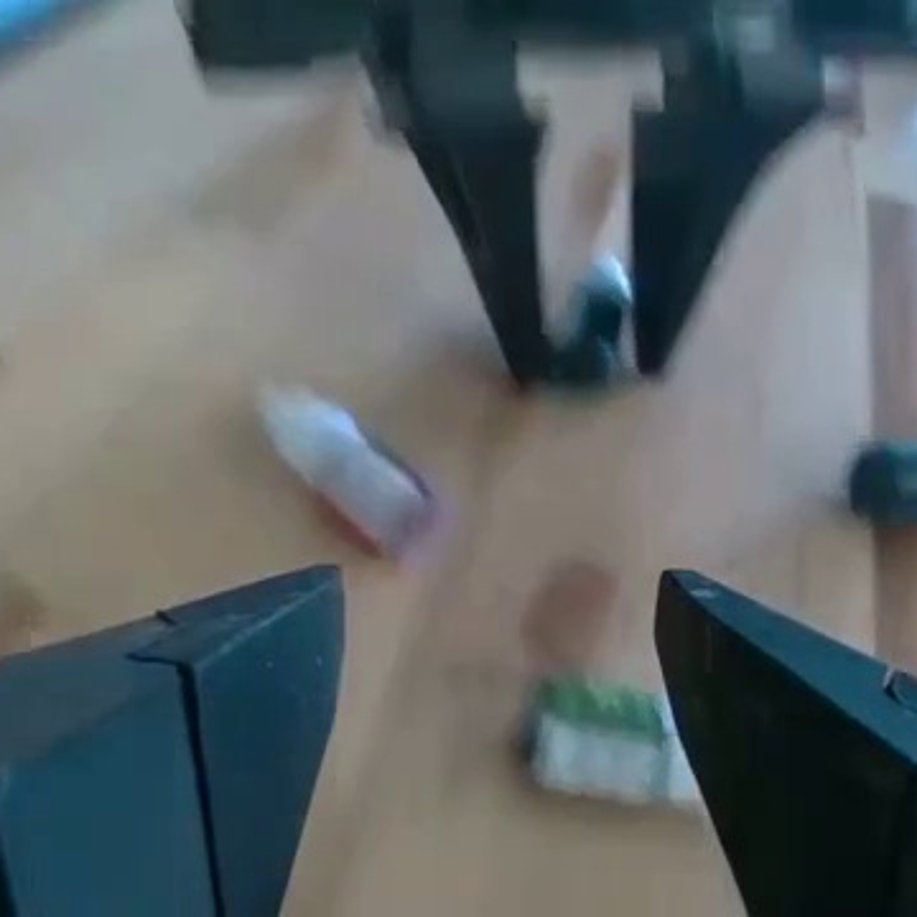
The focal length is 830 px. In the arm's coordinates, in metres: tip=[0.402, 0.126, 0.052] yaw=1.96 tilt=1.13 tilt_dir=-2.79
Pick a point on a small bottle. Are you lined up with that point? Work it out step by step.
Small bottle: at (375, 495)
Going straight down, the gripper lands at: (464, 779)
Offset right in the picture: about -0.020 m
Offset up in the picture: about 0.049 m
Picture right, in the arm's axes = (cos(yaw), sin(yaw)) = (cos(1.96), sin(1.96)) = (-0.379, 0.925)
Picture up, in the arm's axes = (-sin(yaw), cos(yaw)) = (-0.925, -0.379)
Move = offset right * picture right + offset up * picture up = -0.020 * (-0.379, 0.925) + 0.049 * (-0.925, -0.379) = (-0.038, -0.037) m
Target = tip + move = (0.402, 0.126) + (-0.038, -0.037) = (0.364, 0.089) m
Distance to move = sqrt((-0.038)^2 + (-0.037)^2) = 0.053 m
Lined up (within 0.02 m)? 0.053 >= 0.02, so no
